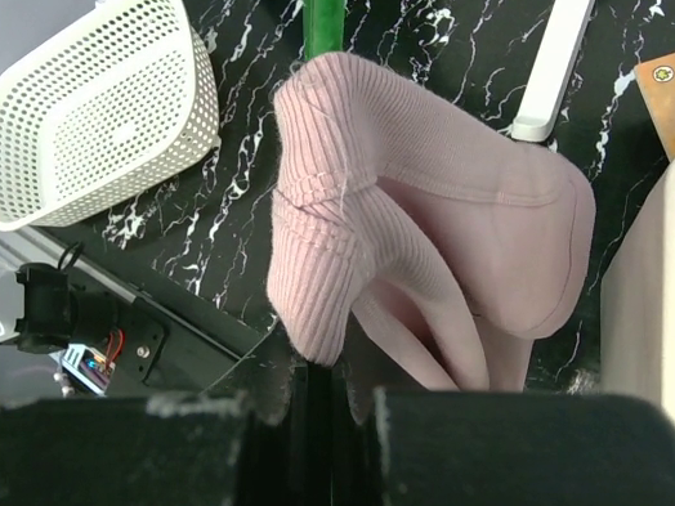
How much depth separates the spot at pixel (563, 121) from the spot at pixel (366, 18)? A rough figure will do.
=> 10 cm
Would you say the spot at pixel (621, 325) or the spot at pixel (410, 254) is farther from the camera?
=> The spot at pixel (621, 325)
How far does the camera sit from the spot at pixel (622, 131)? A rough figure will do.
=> 44 cm
